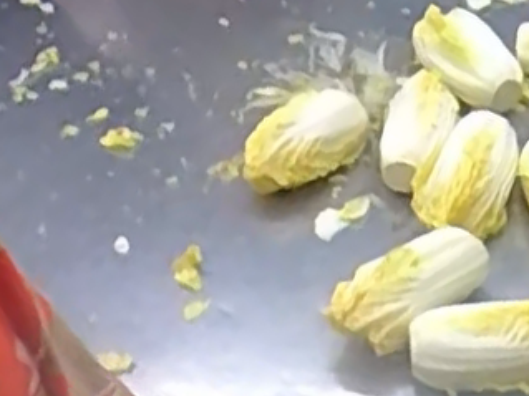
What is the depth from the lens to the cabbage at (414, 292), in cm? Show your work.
Edges: (347, 334), (473, 234)
Actual size parallel to the image plane ~ 10.2 cm
Apparent size = sqrt((473 - 347)**2 + (334 - 234)**2) = 161 px
Focal length ~ 980 px
Depth = focal length * actual size / apparent size = 980 * 10.2 / 161 = 62.1 cm
